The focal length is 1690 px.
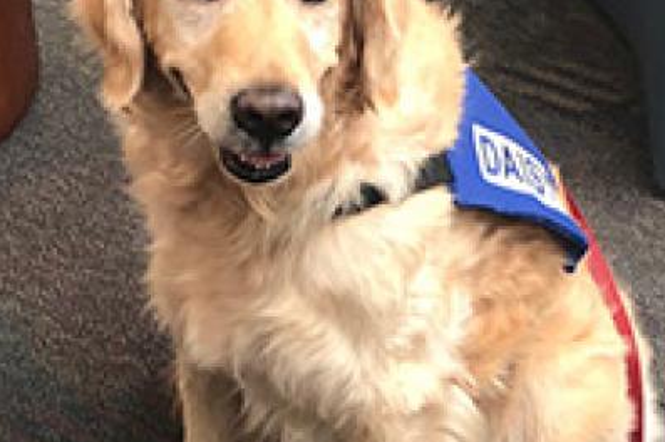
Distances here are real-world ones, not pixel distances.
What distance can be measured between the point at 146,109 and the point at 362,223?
220 millimetres

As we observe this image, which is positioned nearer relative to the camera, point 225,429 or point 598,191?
point 225,429

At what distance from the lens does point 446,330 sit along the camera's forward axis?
1587mm

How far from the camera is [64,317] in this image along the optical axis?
2142 mm

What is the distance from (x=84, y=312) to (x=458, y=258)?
714 millimetres

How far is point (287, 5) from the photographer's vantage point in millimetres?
1408

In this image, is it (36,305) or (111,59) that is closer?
(111,59)

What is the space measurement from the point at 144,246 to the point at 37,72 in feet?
1.73

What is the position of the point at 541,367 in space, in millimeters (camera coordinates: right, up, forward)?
(209, -146, 1674)

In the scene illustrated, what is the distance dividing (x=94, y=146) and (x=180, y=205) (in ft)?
2.93

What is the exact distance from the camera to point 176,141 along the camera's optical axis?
155 centimetres

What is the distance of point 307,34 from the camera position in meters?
1.42

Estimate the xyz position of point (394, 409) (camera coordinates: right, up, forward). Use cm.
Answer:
(6, -18, 158)

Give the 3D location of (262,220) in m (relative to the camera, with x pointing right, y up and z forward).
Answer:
(-0.06, 0.00, 1.53)

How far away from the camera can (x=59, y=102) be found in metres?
2.55

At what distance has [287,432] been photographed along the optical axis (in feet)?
5.50

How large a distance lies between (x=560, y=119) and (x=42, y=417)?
0.94m

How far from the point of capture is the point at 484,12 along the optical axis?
276 cm

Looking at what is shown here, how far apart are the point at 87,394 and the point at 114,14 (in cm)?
70

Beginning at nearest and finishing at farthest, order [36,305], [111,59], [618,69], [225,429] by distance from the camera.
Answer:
1. [111,59]
2. [225,429]
3. [36,305]
4. [618,69]

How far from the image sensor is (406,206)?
1.55 metres

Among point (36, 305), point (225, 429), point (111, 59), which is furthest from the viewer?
point (36, 305)

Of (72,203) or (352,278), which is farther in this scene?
(72,203)
